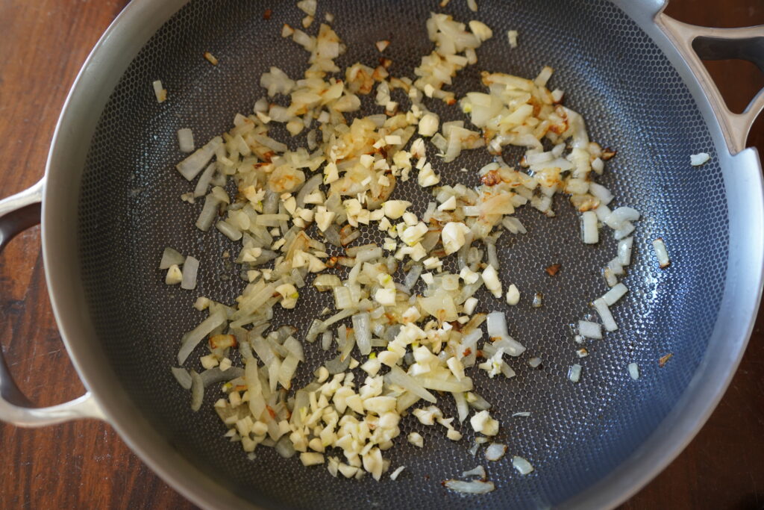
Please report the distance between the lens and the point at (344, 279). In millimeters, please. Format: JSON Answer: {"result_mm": 319}
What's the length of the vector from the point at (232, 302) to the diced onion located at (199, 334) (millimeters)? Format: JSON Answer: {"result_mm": 19}
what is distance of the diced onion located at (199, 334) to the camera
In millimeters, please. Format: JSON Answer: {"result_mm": 309}
